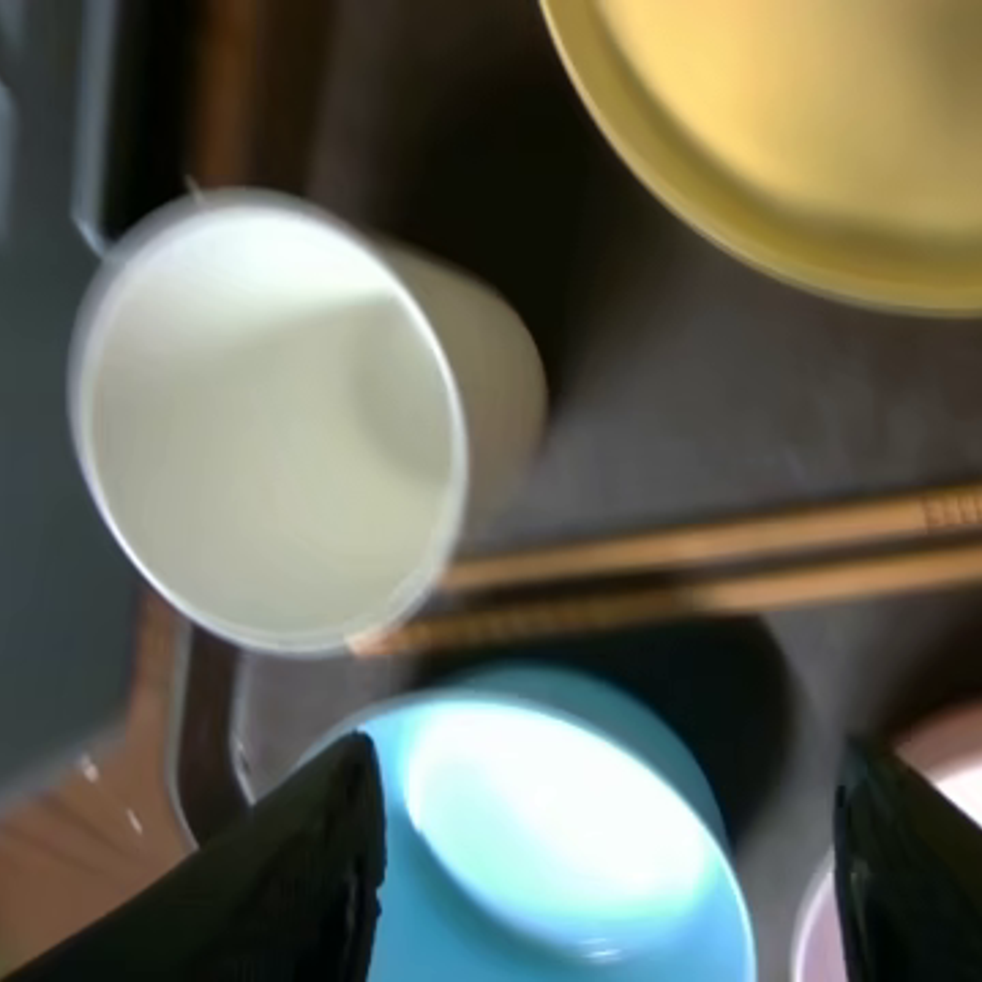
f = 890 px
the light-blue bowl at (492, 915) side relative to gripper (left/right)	left
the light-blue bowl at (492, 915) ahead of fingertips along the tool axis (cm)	11.3
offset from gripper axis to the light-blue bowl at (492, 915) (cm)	left 3.2, down 15.3
